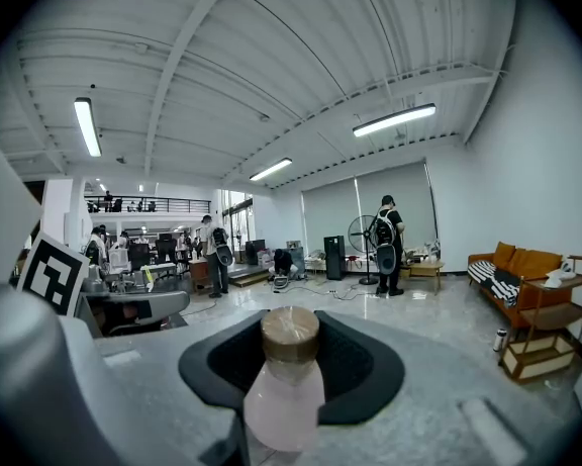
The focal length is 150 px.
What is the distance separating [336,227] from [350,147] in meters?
2.060

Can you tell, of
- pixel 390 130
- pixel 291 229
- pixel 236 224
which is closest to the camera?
pixel 390 130

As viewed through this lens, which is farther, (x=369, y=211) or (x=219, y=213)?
(x=219, y=213)

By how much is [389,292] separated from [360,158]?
3037 millimetres

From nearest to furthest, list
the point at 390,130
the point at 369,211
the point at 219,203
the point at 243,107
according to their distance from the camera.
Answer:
the point at 243,107 → the point at 390,130 → the point at 369,211 → the point at 219,203

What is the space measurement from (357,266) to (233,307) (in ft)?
9.493

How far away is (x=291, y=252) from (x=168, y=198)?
736.2cm

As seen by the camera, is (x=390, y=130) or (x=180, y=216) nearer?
(x=390, y=130)

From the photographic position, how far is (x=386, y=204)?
7.170 ft

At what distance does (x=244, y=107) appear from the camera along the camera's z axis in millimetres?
1617

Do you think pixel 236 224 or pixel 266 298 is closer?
pixel 266 298

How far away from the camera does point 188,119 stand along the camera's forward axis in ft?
5.158

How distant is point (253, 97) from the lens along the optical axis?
147.4cm

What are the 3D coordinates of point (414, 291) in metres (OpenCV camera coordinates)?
(2.087, 0.988, 2.039)

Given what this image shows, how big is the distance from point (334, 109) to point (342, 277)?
10.743ft

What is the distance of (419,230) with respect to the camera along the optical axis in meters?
2.762

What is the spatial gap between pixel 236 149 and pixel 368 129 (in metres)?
2.237

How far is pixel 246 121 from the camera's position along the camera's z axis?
1.897 m

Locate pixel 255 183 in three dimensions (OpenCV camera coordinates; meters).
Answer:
(-1.109, -1.530, 4.521)

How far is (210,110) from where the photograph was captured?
153.5cm

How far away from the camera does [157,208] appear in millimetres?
6309

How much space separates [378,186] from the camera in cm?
329.3

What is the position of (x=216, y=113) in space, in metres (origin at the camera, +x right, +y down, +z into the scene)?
(-0.997, -1.594, 1.618)
